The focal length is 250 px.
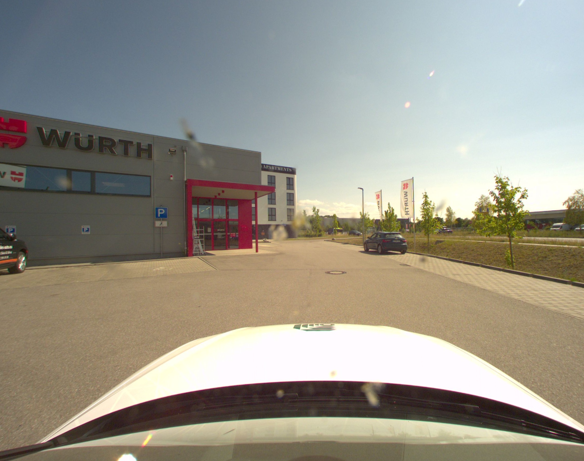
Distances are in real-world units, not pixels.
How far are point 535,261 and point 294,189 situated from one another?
42.0m

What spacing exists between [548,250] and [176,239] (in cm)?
2238

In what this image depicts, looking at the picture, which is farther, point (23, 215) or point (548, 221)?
point (548, 221)

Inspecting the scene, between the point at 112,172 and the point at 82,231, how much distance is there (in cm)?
317

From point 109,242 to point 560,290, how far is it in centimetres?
1750

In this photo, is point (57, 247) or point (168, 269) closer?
point (168, 269)

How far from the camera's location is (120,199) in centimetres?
1368

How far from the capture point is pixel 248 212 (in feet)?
68.7

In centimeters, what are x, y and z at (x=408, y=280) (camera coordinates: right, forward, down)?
(342, 710, 145)

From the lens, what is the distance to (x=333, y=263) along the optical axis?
36.3 ft

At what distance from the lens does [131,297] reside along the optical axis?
615 centimetres

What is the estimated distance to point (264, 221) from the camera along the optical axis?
4908 centimetres

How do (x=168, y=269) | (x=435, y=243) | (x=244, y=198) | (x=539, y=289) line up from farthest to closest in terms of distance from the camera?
1. (x=435, y=243)
2. (x=244, y=198)
3. (x=168, y=269)
4. (x=539, y=289)

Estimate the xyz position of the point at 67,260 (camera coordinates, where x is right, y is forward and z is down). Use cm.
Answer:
(-1054, 1279, 139)

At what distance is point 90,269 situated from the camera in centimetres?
1104

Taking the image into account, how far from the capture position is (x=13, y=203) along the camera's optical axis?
39.2 feet

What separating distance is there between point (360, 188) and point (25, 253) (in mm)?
24043

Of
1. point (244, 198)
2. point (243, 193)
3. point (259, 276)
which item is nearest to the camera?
point (259, 276)

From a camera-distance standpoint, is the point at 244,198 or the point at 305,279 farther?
the point at 244,198

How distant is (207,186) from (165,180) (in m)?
2.23

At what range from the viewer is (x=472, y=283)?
21.9ft

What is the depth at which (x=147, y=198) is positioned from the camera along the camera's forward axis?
14239 millimetres

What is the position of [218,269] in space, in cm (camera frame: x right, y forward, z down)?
(-281, 1004, 151)
